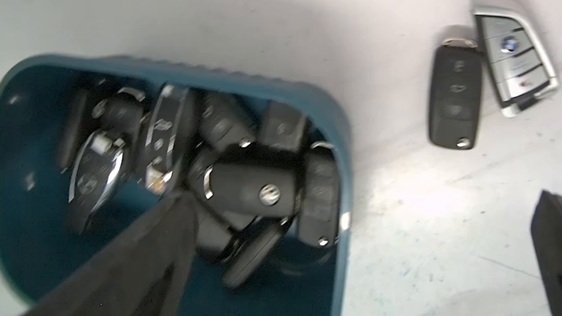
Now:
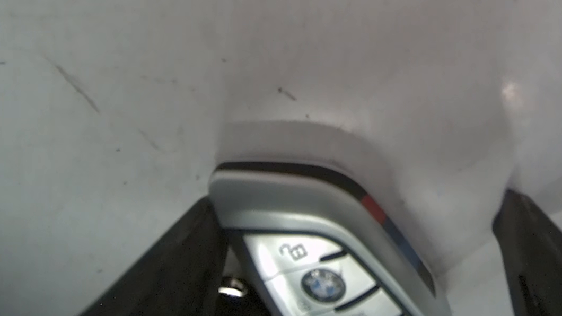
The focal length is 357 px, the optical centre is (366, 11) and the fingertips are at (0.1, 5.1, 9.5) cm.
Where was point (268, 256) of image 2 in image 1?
[490, 28]
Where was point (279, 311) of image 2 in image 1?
[486, 54]
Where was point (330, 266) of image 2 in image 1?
[514, 35]
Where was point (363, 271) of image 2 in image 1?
[527, 39]
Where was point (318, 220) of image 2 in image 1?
[513, 14]
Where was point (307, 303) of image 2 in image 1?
[502, 52]
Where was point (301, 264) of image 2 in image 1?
[503, 33]
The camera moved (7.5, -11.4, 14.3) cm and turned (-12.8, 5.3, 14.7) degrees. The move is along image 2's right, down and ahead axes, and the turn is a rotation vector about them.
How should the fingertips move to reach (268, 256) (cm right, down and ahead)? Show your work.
Match in image 1: (490, 28)
Lens distortion: small
Without the rotation = (490, 28) rotated by (12.8, -5.3, -14.7) degrees = (447, -79)
Parallax in y = -79 - 256 = -335 px
Pixels from centre = -79 - 11 = -90 px
Depth = (focal length × move down - pixels from centre × move ahead) / parallax = (357 × (-11.4) - (-90) × 14.3) / (-335) = (-4069.8 - (-1287)) / (-335) = -2782.8 / (-335) = 8.3 cm
Right of the camera ≈ -2.3 cm
Down from the camera ≈ 5.3 cm
From the fingertips = (right, down, depth) - fingertips = (-2.3, 5.3, 8.3) - (0.1, 5.1, 9.5) = (-2.4, 0.2, -1.2) cm
Would the fingertips close on that exact spot? maybe
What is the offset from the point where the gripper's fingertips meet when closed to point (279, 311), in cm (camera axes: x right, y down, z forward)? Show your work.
Match in image 1: (486, 54)
Lens distortion: small
Without the rotation = (486, 54) rotated by (12.8, -5.3, -14.7) degrees = (448, -53)
Parallax in y = -53 - 311 = -364 px
Pixels from centre = -53 - 11 = -64 px
Depth = (focal length × move down - pixels from centre × move ahead) / parallax = (357 × (-11.4) - (-64) × 14.3) / (-364) = (-4069.8 - (-915.2)) / (-364) = -3154.6 / (-364) = 8.7 cm
Right of the camera ≈ -2.1 cm
Down from the camera ≈ 6.8 cm
From the fingertips = (right, down, depth) - fingertips = (-2.1, 6.8, 8.7) - (0.1, 5.1, 9.5) = (-2.2, 1.7, -0.8) cm
Would the fingertips close on that exact spot? maybe
